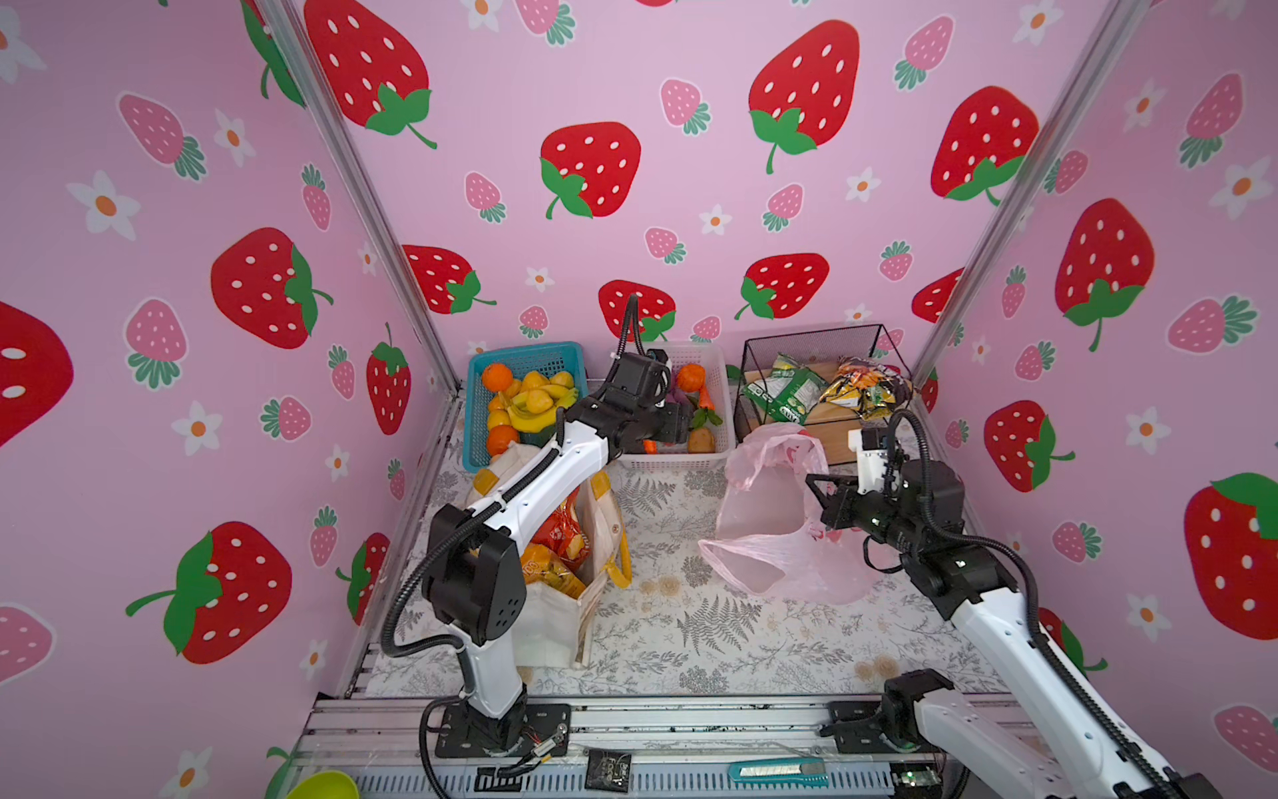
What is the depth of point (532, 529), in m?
0.528
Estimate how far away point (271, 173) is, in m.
0.760
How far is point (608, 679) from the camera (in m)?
0.808
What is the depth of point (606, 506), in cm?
79.0
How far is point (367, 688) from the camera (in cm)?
80.2
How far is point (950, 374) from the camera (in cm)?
115.9
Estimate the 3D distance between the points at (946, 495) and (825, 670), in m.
0.424
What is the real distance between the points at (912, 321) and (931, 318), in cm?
4.8
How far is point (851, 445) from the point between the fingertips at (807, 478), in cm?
10.3
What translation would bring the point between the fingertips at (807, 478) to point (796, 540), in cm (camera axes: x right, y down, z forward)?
-3.2, 8.8, -4.9
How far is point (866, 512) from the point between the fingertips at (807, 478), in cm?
12.5
